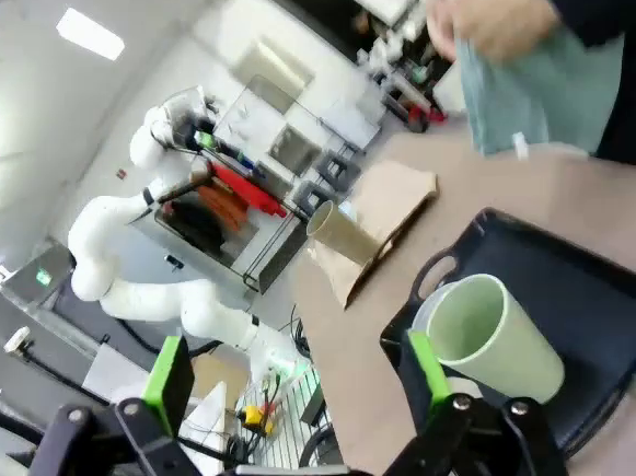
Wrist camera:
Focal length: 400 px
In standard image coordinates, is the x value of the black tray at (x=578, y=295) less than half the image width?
no
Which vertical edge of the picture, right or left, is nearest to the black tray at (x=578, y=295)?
right
